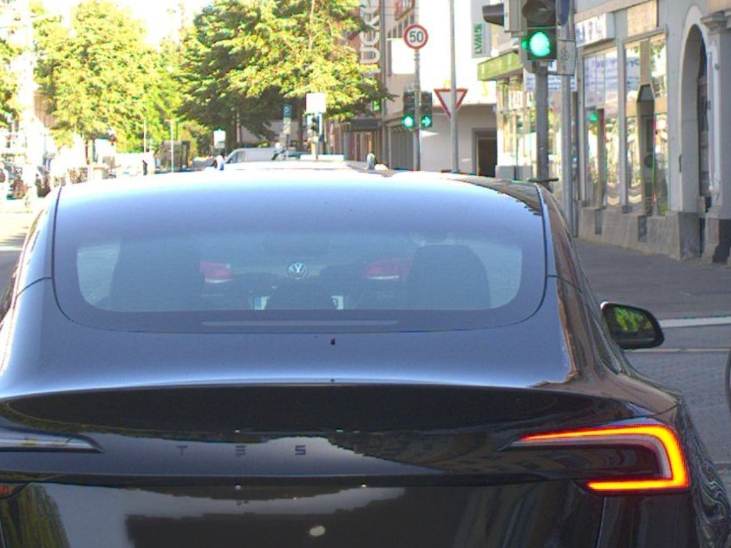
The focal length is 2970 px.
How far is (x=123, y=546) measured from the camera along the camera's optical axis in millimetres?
5590

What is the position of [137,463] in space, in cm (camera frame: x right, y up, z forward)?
(-43, -36, 567)

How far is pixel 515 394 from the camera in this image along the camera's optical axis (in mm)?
5659

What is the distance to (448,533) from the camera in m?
5.63

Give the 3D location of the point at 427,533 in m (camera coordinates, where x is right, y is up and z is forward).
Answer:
(0.12, -0.49, 5.62)

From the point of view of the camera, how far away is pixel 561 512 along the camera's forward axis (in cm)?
557

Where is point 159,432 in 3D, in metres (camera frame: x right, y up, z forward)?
(-0.39, -0.30, 5.64)

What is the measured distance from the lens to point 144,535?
5.62 metres

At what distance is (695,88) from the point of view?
43340 mm

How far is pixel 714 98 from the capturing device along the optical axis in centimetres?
4242

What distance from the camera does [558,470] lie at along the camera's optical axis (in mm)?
5697

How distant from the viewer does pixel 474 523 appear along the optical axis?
5.59m

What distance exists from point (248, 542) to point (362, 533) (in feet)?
0.72
